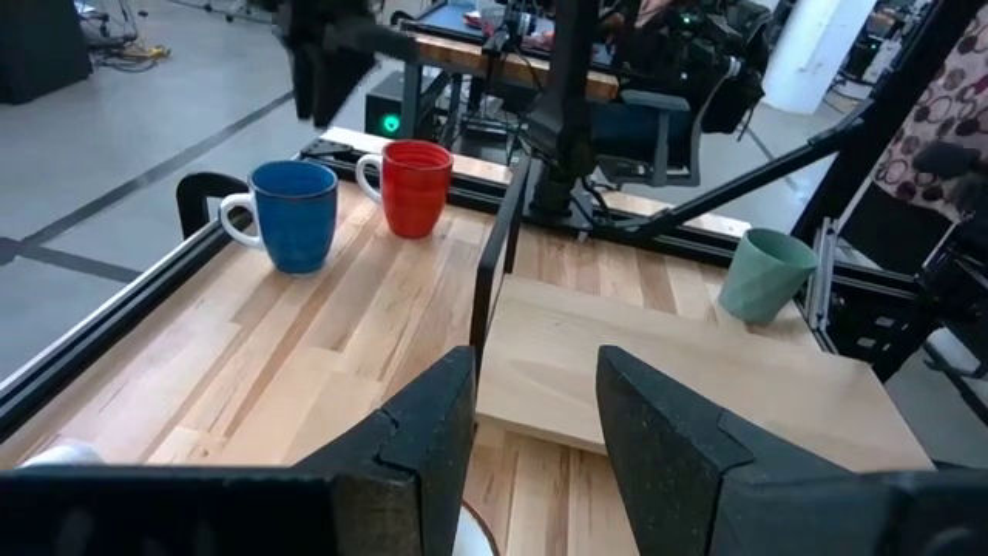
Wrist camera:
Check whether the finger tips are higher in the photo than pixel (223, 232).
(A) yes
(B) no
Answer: (B) no
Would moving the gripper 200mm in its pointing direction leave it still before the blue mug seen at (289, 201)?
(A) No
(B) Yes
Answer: (B) Yes
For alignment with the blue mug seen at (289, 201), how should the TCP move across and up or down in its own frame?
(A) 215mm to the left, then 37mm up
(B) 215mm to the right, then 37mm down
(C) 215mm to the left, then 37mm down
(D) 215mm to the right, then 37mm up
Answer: (C) 215mm to the left, then 37mm down
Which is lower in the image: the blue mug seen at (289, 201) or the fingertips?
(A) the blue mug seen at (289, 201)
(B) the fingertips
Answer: (B) the fingertips
